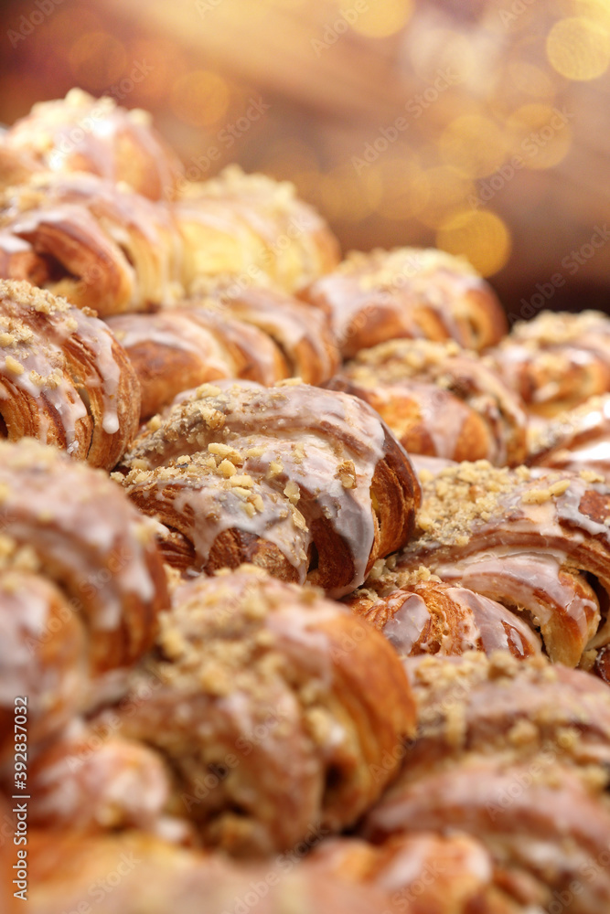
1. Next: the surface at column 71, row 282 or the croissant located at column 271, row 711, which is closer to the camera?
The croissant located at column 271, row 711
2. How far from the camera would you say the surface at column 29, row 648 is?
About 32.2 cm
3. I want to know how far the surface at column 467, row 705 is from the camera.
About 35.2 cm
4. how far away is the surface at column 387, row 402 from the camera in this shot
About 49.3 cm
